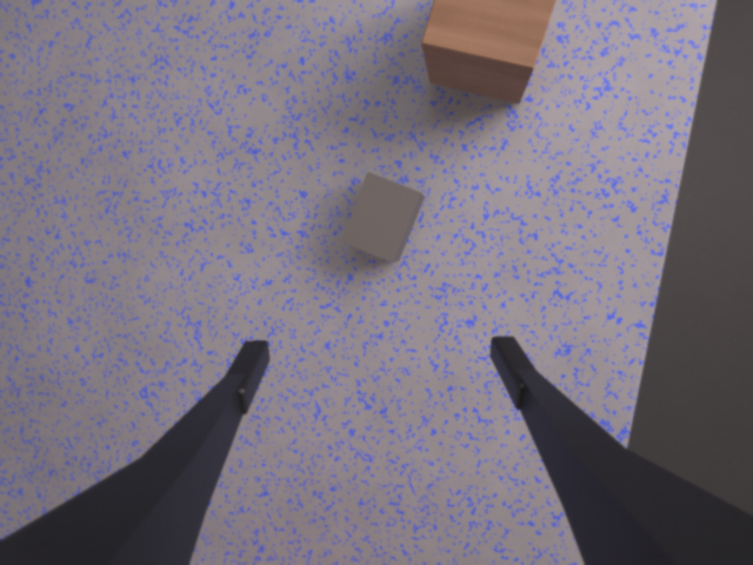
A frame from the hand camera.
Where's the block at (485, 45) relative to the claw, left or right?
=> right
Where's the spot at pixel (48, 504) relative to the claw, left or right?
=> left
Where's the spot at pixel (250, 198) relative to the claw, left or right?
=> left
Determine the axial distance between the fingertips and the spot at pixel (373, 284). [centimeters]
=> 17.3cm
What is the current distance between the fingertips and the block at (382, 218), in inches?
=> 6.1in
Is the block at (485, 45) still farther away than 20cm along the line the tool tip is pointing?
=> no
